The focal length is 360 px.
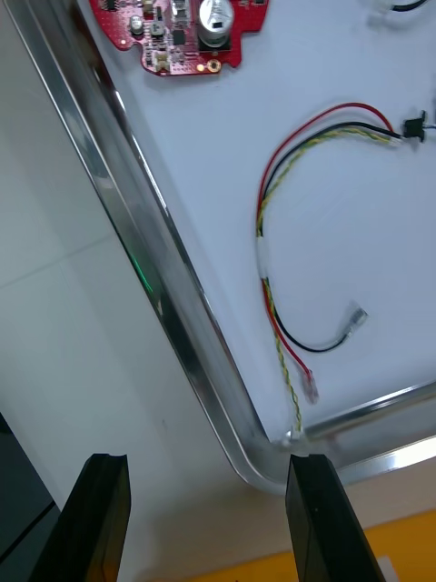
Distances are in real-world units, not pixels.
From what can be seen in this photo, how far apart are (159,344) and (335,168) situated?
0.14 metres

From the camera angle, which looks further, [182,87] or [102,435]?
[102,435]

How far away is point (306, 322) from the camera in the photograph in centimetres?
21.3

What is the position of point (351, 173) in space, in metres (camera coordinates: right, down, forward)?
(0.077, -0.064, 0.194)

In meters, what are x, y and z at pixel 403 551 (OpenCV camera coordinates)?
(0.121, 0.163, 0.222)

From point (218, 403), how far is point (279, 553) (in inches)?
5.79

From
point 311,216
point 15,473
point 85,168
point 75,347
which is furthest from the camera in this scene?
point 15,473

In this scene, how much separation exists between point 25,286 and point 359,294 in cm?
20.1

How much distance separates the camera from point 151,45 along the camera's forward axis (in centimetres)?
17.5

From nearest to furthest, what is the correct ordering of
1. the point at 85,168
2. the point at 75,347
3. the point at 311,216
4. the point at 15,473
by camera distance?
the point at 85,168 < the point at 311,216 < the point at 75,347 < the point at 15,473

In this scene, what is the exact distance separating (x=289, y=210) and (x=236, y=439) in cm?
13.2

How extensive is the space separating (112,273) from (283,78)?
143 millimetres

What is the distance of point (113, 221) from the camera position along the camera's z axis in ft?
0.58

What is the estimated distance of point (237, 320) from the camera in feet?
0.70

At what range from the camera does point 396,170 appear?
0.630 ft

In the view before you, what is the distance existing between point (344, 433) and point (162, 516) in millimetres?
142

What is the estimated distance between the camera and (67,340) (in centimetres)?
22.7

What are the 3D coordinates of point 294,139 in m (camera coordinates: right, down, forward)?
(0.045, -0.081, 0.191)

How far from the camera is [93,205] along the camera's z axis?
207mm

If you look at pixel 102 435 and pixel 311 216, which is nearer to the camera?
pixel 311 216

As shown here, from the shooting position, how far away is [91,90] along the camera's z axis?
0.18 m

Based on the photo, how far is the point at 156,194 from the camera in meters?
0.20

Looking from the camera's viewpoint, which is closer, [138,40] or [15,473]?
[138,40]
